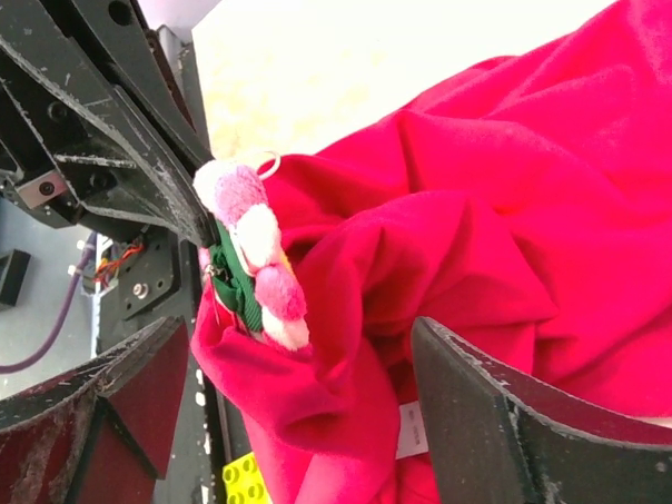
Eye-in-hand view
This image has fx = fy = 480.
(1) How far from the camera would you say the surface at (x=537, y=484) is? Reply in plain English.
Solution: That's 7.0 cm.
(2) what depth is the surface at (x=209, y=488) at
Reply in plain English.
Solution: Roughly 29.8 cm.
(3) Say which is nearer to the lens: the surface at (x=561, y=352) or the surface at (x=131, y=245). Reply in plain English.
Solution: the surface at (x=561, y=352)
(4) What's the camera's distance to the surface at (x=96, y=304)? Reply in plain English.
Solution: I'd say 44.5 cm.
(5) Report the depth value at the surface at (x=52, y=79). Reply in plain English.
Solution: The surface at (x=52, y=79) sits about 14.5 cm away.
